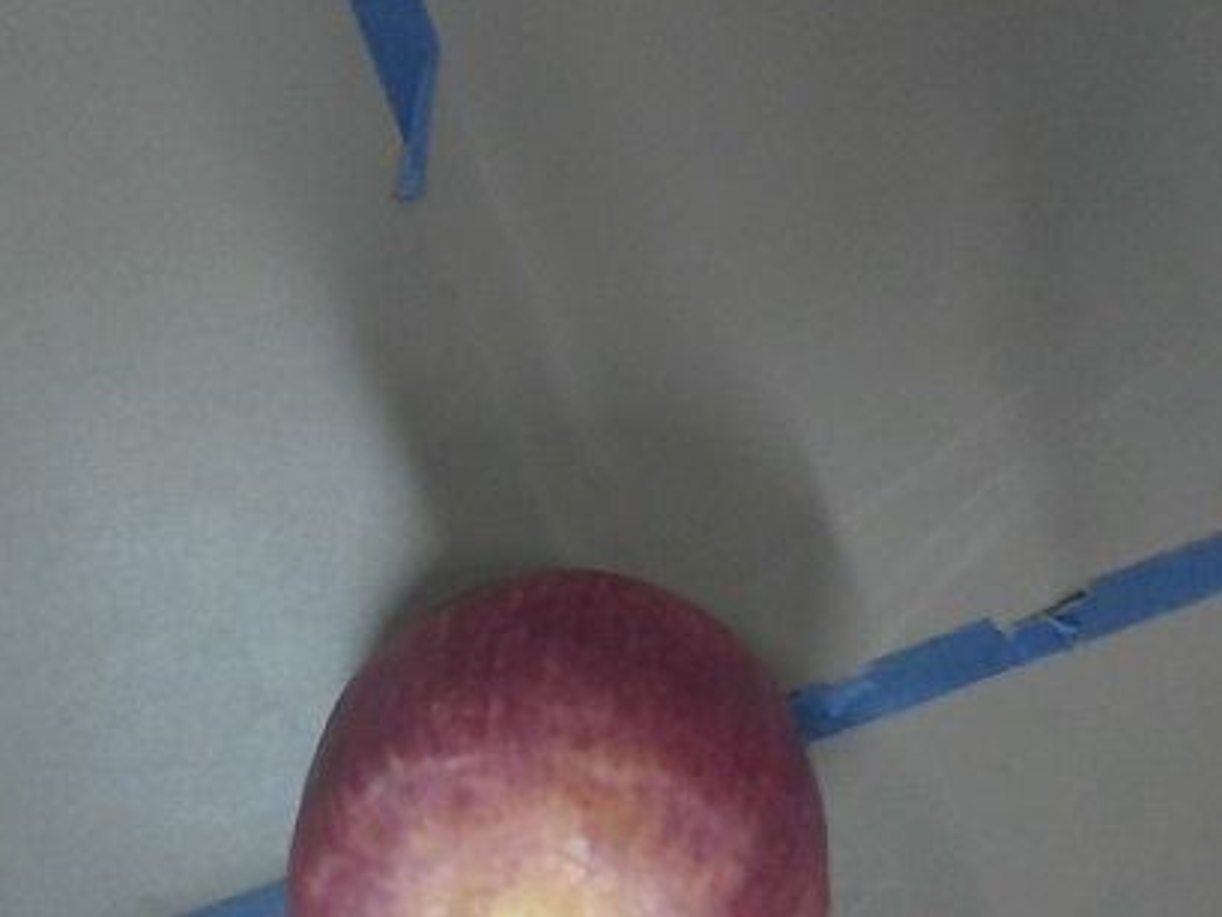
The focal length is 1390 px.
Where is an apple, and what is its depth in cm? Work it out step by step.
Location: (560, 849)
Edges: (288, 885), (826, 885)
Apparent size = 826 - 288 = 538 px
Physical size ~ 6.6 cm
Depth = focal length * physical size / apparent size = 1390 * 6.6 / 538 = 17.1 cm
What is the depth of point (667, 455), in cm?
21.3
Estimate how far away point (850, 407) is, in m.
0.211
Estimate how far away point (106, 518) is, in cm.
21.4
